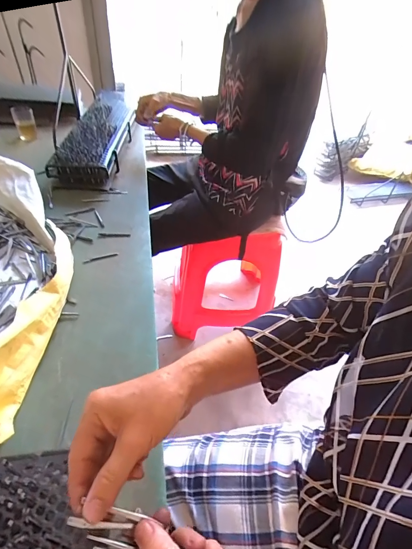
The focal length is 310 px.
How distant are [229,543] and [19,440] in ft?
0.88

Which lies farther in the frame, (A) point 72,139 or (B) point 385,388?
(A) point 72,139

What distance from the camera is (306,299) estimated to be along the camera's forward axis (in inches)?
13.87

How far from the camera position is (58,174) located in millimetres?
781

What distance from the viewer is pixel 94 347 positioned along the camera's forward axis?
0.47 m

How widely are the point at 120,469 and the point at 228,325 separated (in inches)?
36.80

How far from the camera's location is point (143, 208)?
759mm

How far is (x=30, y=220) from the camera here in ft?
2.10

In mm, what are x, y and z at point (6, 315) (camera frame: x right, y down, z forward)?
(-309, 64, 480)

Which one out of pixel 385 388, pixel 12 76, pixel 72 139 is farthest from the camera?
pixel 12 76

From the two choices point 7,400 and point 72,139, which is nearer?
point 7,400

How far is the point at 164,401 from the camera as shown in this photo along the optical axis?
0.836 ft

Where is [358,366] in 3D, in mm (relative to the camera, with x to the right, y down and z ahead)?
(139, 83, 281)

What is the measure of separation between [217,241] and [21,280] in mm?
521

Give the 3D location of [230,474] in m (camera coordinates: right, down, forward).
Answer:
(0.030, 0.250, 0.387)

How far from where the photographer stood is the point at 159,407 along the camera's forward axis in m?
0.25

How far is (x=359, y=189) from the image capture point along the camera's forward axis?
2258mm

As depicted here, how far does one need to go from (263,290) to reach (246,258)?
0.19m

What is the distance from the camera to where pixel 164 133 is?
0.86 m

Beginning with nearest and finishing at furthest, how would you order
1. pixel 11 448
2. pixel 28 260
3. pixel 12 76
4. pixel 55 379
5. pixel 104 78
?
1. pixel 11 448
2. pixel 55 379
3. pixel 28 260
4. pixel 12 76
5. pixel 104 78

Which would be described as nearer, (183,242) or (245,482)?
(245,482)

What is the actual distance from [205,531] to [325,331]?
0.27 meters

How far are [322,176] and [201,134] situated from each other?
77.61 inches
